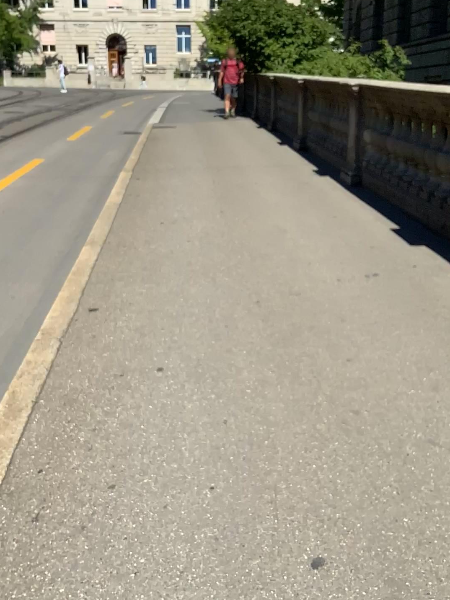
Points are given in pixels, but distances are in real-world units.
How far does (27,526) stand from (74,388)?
897 mm

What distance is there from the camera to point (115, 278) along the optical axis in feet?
14.1

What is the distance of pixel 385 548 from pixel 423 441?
0.59 m

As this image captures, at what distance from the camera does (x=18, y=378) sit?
118 inches

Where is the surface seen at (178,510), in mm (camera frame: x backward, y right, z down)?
(-2147, -145, 657)

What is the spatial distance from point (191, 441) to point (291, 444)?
0.37 m

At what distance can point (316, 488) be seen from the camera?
7.34ft

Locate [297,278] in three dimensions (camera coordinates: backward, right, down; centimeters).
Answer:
(-426, 46, -14)

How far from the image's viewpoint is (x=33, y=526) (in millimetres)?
2086

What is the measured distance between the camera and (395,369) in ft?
9.94

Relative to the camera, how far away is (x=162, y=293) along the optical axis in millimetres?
4020

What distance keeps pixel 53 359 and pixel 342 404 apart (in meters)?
1.37

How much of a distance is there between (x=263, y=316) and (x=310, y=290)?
50 centimetres

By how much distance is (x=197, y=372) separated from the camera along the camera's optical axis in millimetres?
3054

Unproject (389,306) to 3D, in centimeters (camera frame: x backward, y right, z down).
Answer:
(-378, 91, 4)

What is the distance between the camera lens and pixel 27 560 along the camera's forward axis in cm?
195

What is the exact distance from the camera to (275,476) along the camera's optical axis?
2310 millimetres
